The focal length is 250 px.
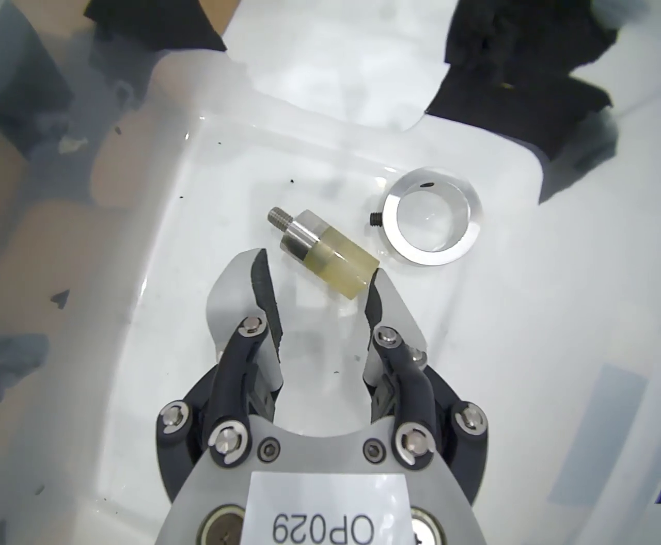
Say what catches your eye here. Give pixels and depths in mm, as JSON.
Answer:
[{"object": "stud", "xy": [326, 254], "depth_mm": 120}]

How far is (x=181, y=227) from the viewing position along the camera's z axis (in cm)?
14.0

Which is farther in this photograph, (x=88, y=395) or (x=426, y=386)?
(x=88, y=395)

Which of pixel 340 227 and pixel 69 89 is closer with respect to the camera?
pixel 69 89

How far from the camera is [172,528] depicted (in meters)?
0.047

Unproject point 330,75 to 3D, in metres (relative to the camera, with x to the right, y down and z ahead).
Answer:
(0.006, -0.116, 0.137)

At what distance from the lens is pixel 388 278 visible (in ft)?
0.386

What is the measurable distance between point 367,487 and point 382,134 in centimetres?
15.4

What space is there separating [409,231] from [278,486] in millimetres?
125

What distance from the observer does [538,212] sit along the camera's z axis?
0.443 feet

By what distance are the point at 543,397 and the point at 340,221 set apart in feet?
0.516

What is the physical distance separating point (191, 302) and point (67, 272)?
56mm

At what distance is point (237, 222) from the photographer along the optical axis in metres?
0.140

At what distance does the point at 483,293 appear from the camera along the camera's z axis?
0.448 ft

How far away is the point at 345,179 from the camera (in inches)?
5.42

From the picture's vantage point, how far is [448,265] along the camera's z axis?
0.451 feet

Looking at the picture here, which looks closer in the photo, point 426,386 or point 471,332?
point 426,386

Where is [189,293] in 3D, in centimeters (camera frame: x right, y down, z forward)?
(-7.5, 0.9, 14.1)
